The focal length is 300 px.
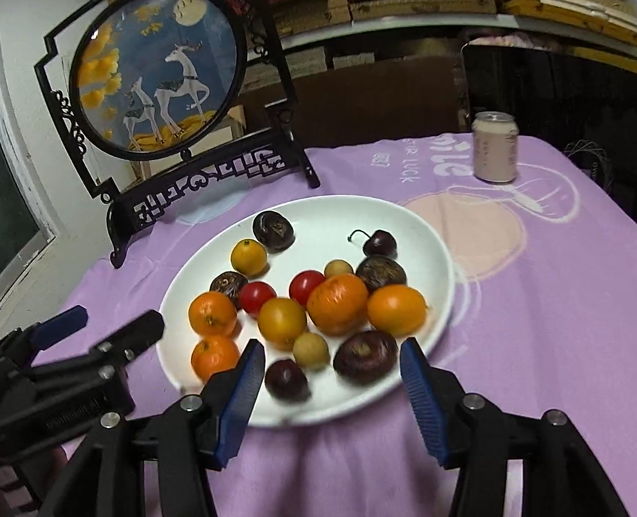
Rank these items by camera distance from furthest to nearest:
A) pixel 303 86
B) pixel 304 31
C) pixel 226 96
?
pixel 303 86 → pixel 304 31 → pixel 226 96

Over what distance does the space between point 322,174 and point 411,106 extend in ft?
2.30

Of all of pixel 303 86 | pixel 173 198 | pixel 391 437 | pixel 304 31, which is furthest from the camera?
pixel 303 86

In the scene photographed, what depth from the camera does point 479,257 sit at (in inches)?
9.72

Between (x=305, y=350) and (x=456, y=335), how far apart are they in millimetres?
109

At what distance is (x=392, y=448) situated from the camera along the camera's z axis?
147 millimetres

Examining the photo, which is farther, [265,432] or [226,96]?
[226,96]

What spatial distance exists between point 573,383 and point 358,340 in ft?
0.50

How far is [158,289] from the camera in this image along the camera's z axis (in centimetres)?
34.3

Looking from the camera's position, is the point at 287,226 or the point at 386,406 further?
the point at 287,226

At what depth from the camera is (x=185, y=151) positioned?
443 millimetres

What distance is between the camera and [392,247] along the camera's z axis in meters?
0.26

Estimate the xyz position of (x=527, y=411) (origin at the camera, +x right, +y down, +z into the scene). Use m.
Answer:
(0.127, 0.093, 0.131)

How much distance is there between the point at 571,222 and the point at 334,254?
270mm

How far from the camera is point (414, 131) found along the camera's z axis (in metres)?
1.00

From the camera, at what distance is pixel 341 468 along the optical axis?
144 millimetres

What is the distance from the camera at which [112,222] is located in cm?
44.3

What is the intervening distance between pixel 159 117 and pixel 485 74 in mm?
948

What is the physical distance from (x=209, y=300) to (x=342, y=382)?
0.12m

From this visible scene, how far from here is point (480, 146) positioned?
13.06 inches

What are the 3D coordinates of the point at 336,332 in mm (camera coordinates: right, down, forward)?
(12, 52, 202)

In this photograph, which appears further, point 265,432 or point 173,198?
point 173,198

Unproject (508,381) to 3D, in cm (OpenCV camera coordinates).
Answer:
(12.2, 7.9, 15.2)
